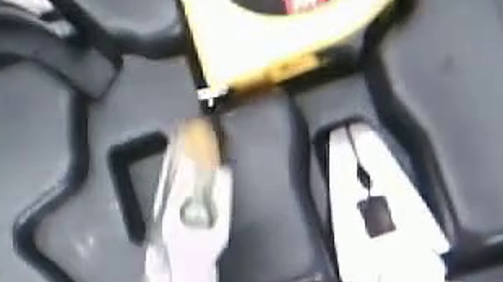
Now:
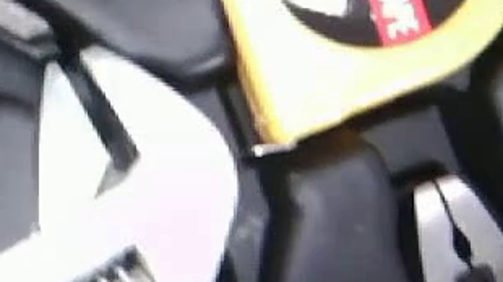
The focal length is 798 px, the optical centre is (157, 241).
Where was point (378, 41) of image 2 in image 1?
[285, 11]
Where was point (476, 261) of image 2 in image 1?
[374, 188]
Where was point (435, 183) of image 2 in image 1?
[347, 129]
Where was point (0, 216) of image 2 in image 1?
[19, 140]
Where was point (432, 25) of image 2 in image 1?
out of view
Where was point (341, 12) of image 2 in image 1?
out of view
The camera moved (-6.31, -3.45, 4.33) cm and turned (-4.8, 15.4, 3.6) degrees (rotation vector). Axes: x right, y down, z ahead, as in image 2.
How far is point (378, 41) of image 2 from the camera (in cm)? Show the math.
Match in image 1: (285, 11)
Lens distortion: small
Without the rotation = (285, 11) rotated by (4.8, -15.4, -3.6) degrees = (52, -64)
Disparity in x = 52 - 378 = -326 px
Pixels from centre = 52 - 157 = -105 px
Depth = (focal length * move right - pixels from centre * move ahead) / disparity = (798 * (-6.31) - (-105) * 4.33) / (-326) = (-5035.38 - (-454.65)) / (-326) = -4580.73 / (-326) = 14.1 cm
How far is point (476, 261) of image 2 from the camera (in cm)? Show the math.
Match in image 1: (374, 188)
Lens distortion: small
Without the rotation = (374, 188) rotated by (4.8, -15.4, -3.6) degrees = (150, 116)
Disparity in x = 150 - 476 = -326 px
Pixels from centre = 150 - 157 = -7 px
Depth = (focal length * move right - pixels from centre * move ahead) / disparity = (798 * (-6.31) - (-7) * 4.33) / (-326) = (-5035.38 - (-30.31)) / (-326) = -5005.07 / (-326) = 15.4 cm
